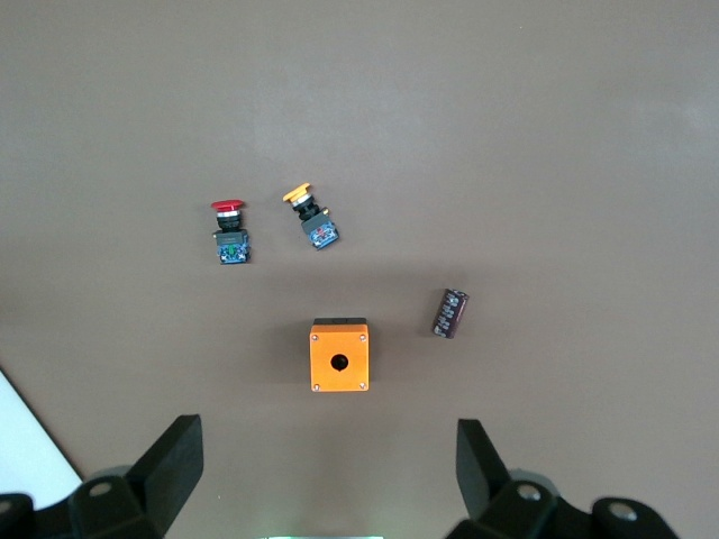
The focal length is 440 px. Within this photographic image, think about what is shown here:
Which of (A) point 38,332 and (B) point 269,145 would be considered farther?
(A) point 38,332

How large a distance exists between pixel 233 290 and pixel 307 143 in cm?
21.6

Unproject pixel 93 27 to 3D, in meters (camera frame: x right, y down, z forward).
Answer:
(-0.320, -0.291, 0.514)

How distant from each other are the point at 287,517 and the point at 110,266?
1.454 feet

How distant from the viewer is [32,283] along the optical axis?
0.572 m

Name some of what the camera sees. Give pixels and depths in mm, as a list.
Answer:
- orange box [339, 355]: 549 mm

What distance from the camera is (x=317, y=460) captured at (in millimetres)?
633

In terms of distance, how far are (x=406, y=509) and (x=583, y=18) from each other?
0.710 meters

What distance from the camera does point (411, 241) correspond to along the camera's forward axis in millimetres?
573

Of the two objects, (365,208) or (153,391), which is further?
(153,391)

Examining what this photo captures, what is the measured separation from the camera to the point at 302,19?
517 millimetres

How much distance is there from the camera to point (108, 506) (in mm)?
101

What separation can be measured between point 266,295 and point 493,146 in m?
0.353

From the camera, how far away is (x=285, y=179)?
554mm

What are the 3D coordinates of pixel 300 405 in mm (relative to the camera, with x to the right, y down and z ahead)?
(-88, 191, 615)

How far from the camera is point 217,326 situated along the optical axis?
589 mm

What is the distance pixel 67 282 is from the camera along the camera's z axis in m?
0.573
